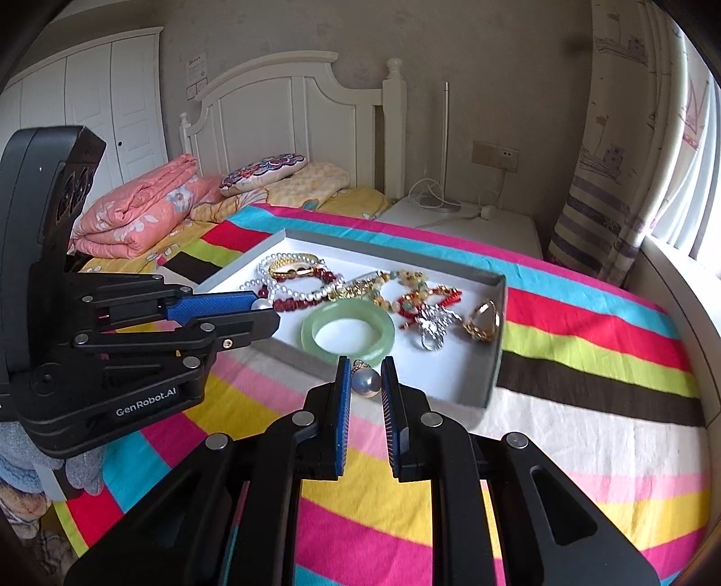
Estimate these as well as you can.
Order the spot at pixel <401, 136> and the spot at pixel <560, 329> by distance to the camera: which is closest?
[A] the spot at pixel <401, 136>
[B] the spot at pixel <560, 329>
[B] the spot at pixel <560, 329>
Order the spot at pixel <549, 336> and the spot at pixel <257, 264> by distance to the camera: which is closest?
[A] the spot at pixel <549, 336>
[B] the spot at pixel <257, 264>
[A] the spot at pixel <549, 336>
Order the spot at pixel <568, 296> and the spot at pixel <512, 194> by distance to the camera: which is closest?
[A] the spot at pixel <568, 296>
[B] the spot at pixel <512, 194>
[A] the spot at pixel <568, 296>
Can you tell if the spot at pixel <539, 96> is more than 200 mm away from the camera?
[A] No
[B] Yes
[B] Yes
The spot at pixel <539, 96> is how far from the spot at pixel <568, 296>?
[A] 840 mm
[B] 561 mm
[A] 840 mm
